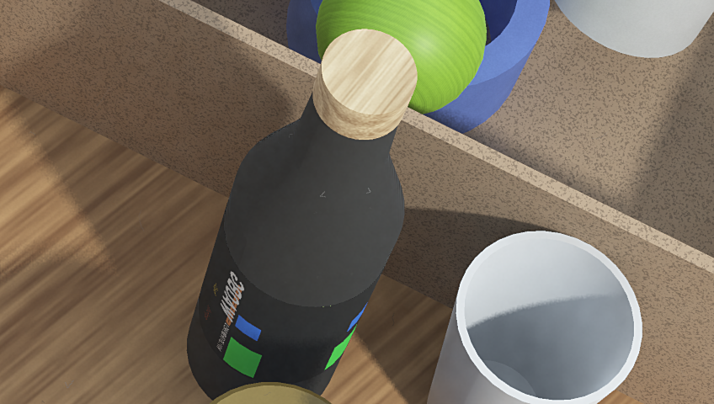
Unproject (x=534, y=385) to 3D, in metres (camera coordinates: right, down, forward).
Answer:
(0.071, 0.073, 0.913)

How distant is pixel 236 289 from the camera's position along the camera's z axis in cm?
80.5

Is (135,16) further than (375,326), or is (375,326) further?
(375,326)

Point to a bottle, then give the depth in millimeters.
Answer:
(307, 227), 754 millimeters

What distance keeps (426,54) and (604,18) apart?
4.07 inches

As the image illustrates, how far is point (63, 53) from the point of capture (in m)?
0.89

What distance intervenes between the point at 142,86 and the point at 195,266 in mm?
80

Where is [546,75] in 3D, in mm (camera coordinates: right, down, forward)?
(82, -55, 982)

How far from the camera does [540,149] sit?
3.167ft

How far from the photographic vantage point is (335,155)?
2.368 ft

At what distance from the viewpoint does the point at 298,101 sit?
0.84 metres

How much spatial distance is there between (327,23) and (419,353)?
14.4 centimetres

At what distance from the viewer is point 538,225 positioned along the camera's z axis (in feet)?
2.77

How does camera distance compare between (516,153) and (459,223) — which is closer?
(459,223)

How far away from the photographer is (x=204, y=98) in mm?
873

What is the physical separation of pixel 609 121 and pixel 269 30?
15.0 centimetres

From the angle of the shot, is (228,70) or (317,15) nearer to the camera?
(228,70)

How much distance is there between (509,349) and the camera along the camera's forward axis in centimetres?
90.8
